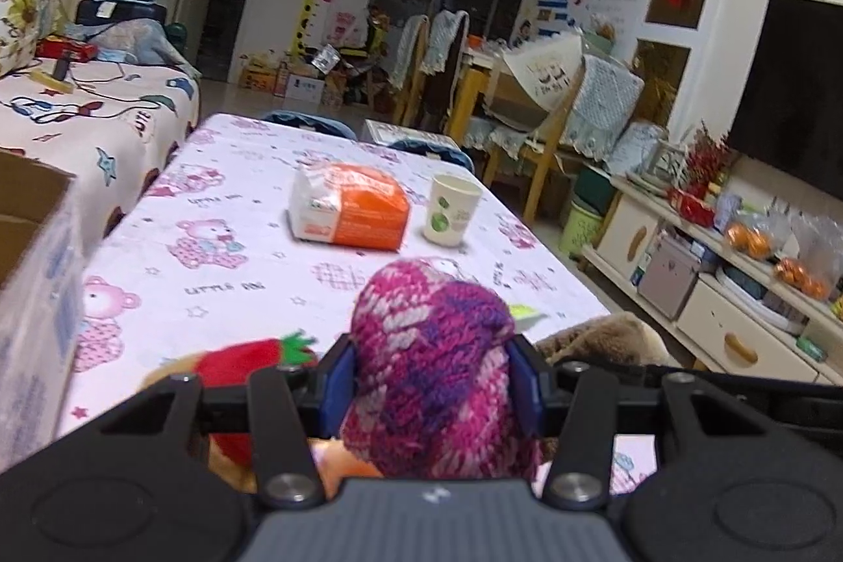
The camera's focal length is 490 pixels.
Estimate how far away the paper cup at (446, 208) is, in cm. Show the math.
Physical span ≈ 5.7 cm
Opposite edges: (427, 205), (473, 214)
Span in the image = sqrt((473 - 427)^2 + (214 - 205)^2) = 47 px
Depth = focal length * physical span / span in the image = 490 * 5.7 / 47 = 59.4 cm
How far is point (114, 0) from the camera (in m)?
1.421
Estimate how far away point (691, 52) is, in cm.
178.0
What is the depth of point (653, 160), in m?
1.751
